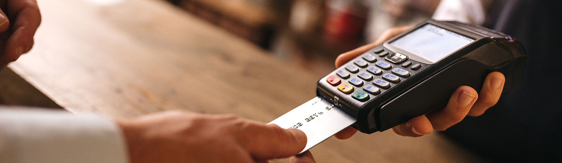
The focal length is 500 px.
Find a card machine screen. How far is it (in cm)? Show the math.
Pixel: (431, 42)
Edges: (390, 43), (473, 40)
Size in pixels = sqrt((473 - 390)^2 + (43 - 40)^2) = 83 px
True size: about 6.7 cm
Depth = focal length * true size / size in pixels = 500 * 6.7 / 83 = 40.4 cm
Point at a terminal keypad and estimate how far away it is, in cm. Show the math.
Pixel: (371, 74)
Edges: (329, 83), (420, 64)
Size in pixels = sqrt((420 - 329)^2 + (83 - 64)^2) = 93 px
True size: about 7.2 cm
Depth = focal length * true size / size in pixels = 500 * 7.2 / 93 = 38.7 cm
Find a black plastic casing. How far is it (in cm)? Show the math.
Pixel: (429, 77)
Edges: (340, 108), (520, 44)
Size in pixels = sqrt((520 - 340)^2 + (108 - 44)^2) = 191 px
True size: about 13.9 cm
Depth = focal length * true size / size in pixels = 500 * 13.9 / 191 = 36.4 cm
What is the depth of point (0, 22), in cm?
40.3
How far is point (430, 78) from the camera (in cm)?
36.0
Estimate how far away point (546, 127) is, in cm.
50.8
